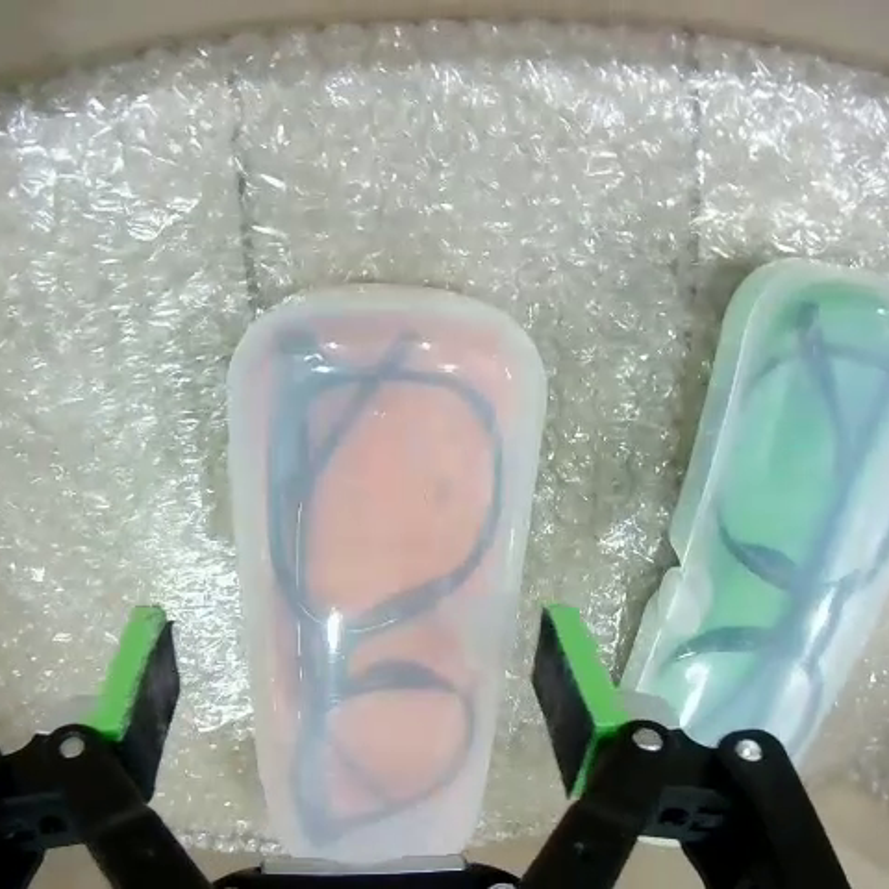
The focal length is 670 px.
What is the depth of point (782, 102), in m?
0.115
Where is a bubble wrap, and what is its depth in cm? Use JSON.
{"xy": [54, 258], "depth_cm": 13.6}
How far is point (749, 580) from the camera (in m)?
0.139
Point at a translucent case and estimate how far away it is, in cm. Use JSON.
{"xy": [388, 406], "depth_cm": 14.8}
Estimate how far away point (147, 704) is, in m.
0.112
